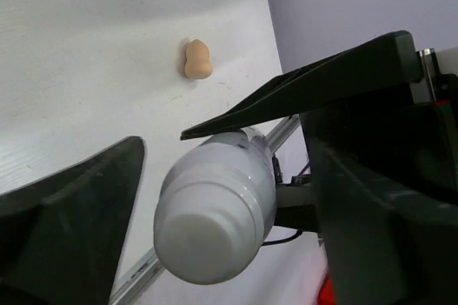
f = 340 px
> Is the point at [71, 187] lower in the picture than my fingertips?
Yes
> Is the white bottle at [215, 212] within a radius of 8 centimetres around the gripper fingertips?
Yes
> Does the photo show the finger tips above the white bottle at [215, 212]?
Yes
